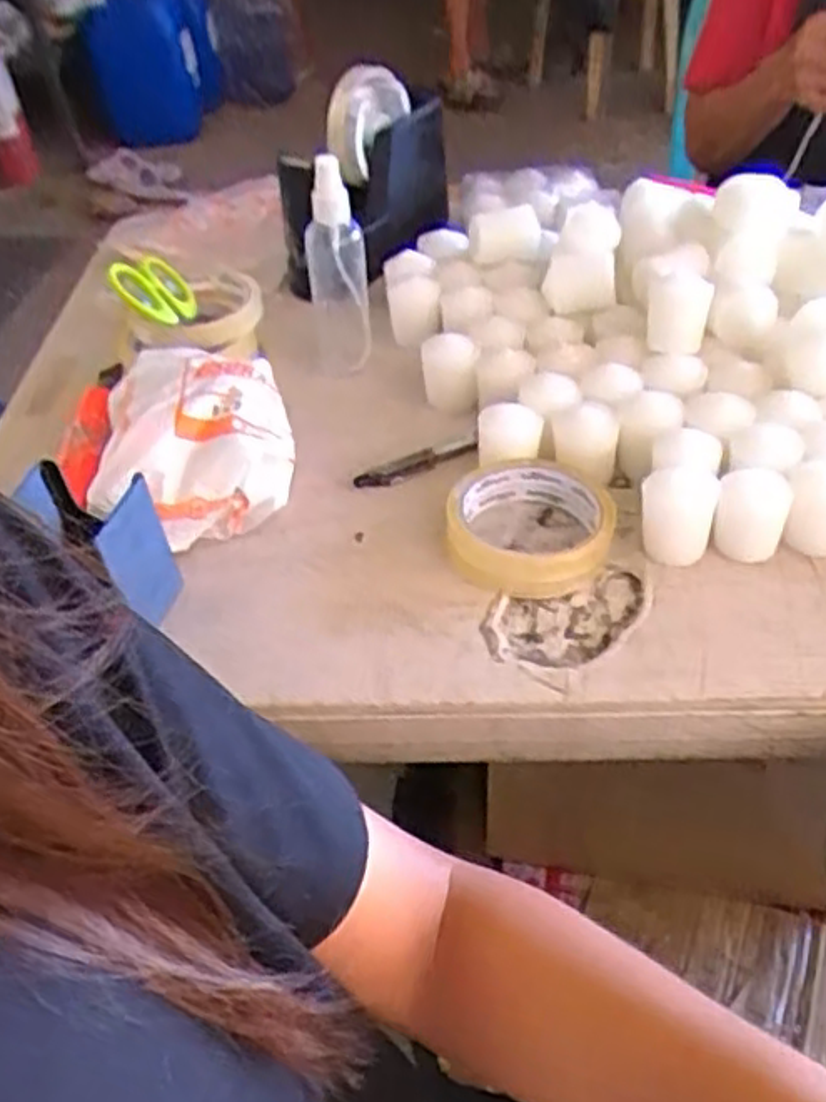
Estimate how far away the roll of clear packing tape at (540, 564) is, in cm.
52.5
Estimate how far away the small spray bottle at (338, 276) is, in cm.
62.9
